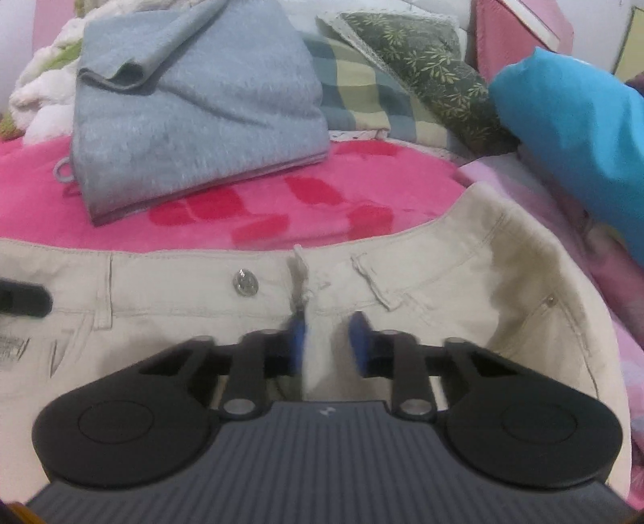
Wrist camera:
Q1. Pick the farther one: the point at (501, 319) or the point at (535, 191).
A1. point at (535, 191)

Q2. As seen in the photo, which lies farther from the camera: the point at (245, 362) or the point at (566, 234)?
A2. point at (566, 234)

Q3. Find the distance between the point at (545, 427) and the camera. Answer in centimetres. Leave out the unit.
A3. 4.0

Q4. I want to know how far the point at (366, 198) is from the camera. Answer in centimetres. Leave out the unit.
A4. 26.7

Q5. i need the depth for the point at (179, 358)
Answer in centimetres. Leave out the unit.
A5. 7.4

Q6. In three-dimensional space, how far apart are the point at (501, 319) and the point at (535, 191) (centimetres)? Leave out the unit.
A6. 23.3

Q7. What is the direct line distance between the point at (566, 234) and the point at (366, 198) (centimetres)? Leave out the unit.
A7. 23.6

